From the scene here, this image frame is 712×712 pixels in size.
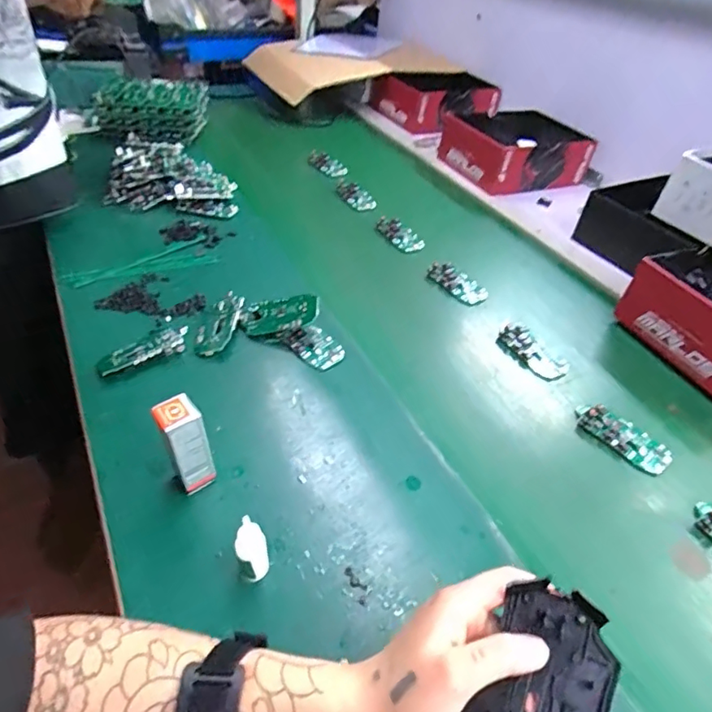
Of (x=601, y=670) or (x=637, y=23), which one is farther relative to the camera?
(x=637, y=23)

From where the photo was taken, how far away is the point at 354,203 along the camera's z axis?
0.895 metres

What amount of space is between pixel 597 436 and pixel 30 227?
803 mm

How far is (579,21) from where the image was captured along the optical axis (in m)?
1.211

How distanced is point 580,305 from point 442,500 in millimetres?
408

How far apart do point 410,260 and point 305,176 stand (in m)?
0.326

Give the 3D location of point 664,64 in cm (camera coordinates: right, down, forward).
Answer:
(70.8, -66.9, 118.7)

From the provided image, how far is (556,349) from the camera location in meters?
0.644

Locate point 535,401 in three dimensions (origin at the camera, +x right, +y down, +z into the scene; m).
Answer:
(0.202, 0.052, 0.582)

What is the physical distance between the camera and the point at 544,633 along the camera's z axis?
11.95 inches

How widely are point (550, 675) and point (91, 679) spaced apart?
26.3 centimetres

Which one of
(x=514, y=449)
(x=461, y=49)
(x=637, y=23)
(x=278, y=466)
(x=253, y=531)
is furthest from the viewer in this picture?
(x=461, y=49)

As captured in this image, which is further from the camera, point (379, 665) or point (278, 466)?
point (278, 466)

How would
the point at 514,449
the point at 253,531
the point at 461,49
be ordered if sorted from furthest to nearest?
the point at 461,49 > the point at 514,449 > the point at 253,531

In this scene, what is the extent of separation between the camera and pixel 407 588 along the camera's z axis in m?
0.407

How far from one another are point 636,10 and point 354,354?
1130 mm

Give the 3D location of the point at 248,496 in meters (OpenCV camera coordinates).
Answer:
(-0.096, 0.126, 0.463)

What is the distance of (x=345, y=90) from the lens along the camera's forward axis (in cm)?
119.2

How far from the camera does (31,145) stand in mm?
685

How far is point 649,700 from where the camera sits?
1.199 feet

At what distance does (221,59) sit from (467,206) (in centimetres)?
95.5

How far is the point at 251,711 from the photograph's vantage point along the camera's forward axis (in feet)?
0.975

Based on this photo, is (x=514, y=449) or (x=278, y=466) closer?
(x=278, y=466)
